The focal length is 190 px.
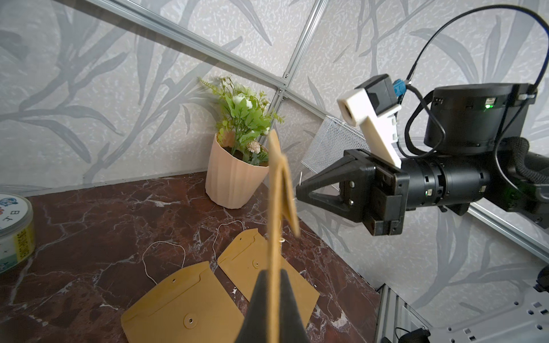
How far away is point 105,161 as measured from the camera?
0.501m

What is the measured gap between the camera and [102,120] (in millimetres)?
450

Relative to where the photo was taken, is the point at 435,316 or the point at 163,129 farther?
the point at 435,316

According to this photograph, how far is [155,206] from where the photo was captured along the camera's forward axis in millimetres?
511

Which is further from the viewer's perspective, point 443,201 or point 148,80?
point 148,80

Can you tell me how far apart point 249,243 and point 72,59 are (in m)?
0.537

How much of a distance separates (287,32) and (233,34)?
23.8 cm

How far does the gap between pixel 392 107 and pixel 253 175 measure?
0.418 m

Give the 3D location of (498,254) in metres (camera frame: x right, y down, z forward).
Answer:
(0.621, 0.216, 0.528)

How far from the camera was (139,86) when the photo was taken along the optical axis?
46.7 cm

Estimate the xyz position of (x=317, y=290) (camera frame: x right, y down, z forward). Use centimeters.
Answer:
(12.4, 31.4, 53.8)

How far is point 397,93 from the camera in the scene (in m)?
0.197

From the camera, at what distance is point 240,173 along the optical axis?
0.547 m

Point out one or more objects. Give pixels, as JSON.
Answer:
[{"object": "bag", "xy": [278, 184]}]

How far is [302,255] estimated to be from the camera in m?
0.618

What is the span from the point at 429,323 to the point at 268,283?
86.7 cm

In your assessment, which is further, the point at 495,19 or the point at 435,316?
the point at 435,316

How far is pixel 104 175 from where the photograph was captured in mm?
515
